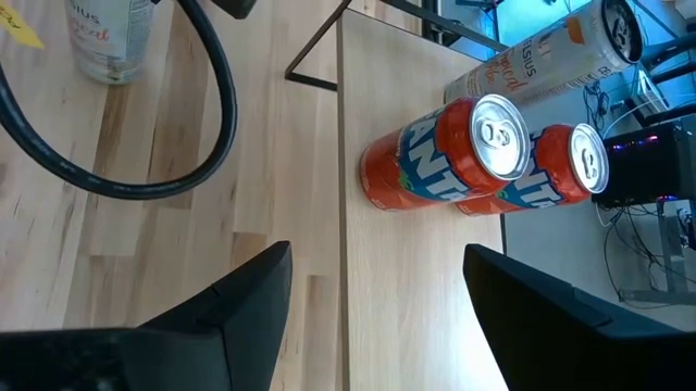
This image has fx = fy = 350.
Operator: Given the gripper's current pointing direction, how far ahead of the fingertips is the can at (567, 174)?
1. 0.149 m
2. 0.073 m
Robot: 1. 0.149 m
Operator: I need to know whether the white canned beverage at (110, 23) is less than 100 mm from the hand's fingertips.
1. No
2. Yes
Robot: 1. No
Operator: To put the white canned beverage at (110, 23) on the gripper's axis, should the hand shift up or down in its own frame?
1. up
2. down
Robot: 1. up
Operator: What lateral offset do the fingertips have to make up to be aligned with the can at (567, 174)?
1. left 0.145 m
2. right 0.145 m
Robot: 2. right 0.145 m
